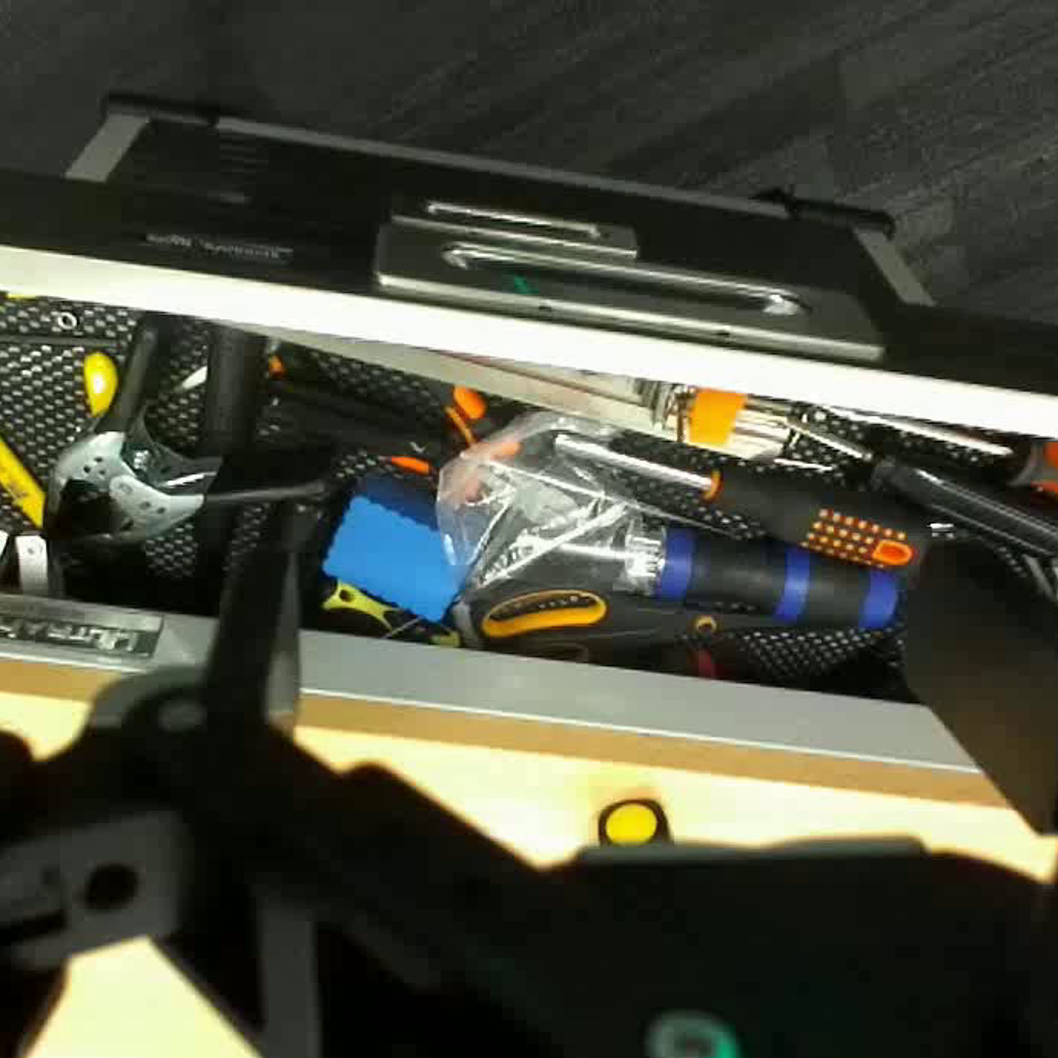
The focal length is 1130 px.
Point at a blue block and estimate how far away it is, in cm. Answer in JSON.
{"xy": [392, 548], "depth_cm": 55.1}
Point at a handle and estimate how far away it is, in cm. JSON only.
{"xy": [625, 290], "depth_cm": 46.7}
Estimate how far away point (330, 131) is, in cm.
130.4
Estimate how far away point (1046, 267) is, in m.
1.36
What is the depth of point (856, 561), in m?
0.58
